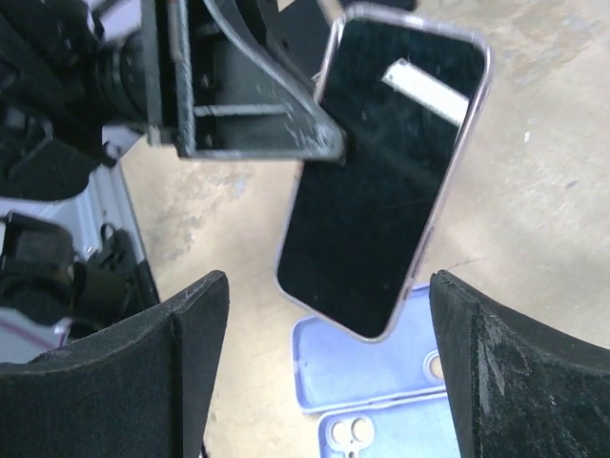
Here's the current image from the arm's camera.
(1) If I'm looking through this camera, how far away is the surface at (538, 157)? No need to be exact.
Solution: 0.30 m, roughly.
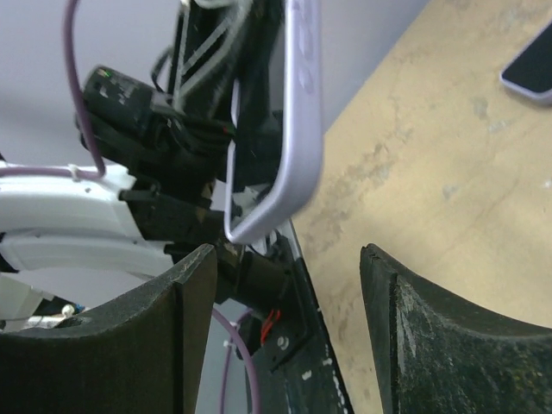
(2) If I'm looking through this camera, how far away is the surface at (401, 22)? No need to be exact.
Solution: 0.60 m, roughly.
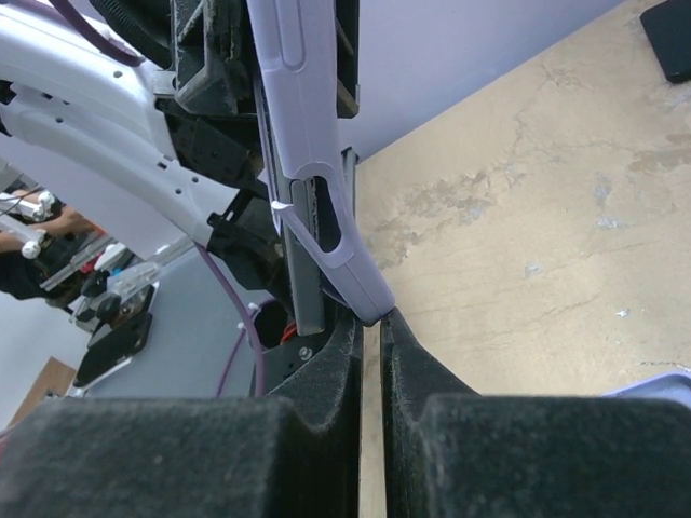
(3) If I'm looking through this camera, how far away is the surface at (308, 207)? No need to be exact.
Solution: 0.10 m, roughly.
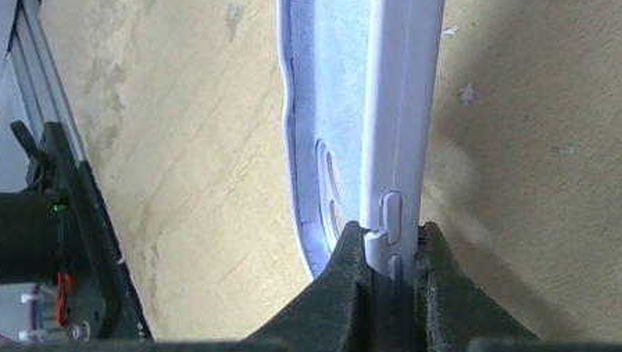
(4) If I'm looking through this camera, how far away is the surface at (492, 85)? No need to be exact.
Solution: 0.17 m, roughly.
